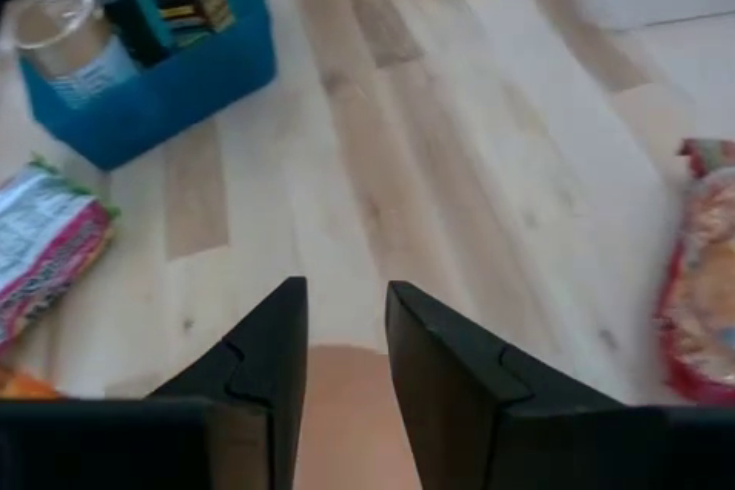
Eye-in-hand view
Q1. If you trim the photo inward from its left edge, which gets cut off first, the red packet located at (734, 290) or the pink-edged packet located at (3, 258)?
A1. The pink-edged packet

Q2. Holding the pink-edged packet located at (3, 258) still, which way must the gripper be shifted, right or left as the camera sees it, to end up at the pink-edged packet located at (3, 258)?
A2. Left

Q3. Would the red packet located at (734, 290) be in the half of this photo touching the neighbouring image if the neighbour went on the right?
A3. Yes

